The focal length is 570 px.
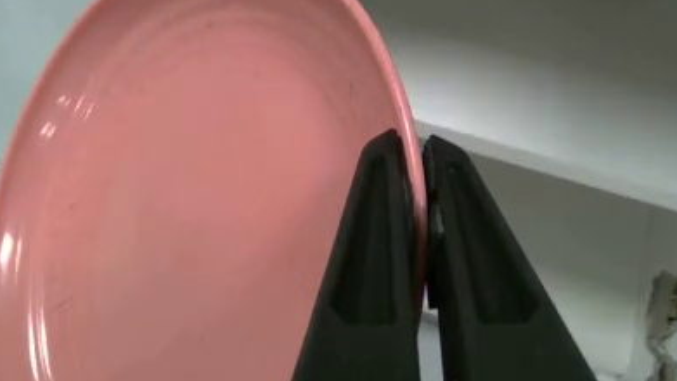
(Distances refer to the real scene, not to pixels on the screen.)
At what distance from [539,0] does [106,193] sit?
32.1 centimetres

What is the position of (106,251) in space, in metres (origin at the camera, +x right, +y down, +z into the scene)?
(-0.074, 0.020, 0.187)

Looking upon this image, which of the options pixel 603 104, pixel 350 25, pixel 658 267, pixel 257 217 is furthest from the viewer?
pixel 658 267

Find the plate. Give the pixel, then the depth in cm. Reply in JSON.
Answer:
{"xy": [186, 203], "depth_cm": 17.3}

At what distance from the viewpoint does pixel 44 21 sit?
37.4cm

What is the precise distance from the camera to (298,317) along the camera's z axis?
149mm

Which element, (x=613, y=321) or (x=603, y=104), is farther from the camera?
(x=613, y=321)

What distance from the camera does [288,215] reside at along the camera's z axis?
0.153 m

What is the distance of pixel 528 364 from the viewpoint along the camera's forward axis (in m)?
0.071

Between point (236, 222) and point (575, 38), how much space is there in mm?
294

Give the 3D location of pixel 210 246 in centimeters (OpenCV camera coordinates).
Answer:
(-3.7, 1.6, 16.8)

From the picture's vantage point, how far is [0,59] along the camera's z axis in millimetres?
452

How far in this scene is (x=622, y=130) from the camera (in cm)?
32.2

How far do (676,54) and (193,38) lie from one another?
31.9 centimetres

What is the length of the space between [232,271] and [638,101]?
28.2 cm

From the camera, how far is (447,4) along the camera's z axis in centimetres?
39.1

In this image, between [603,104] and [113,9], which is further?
[603,104]

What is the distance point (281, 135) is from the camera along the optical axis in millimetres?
155
